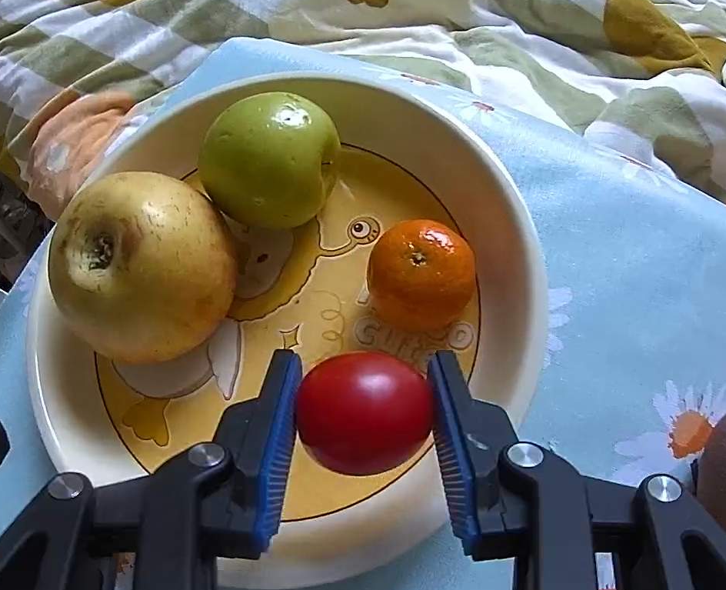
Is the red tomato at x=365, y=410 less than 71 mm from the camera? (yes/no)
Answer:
no
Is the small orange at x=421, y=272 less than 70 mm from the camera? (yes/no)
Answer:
no
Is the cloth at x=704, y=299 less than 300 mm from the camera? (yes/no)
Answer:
yes
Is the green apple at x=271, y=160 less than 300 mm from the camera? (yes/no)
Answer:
yes
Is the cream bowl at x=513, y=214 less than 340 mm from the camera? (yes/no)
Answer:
yes
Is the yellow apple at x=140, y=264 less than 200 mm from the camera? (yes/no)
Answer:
yes
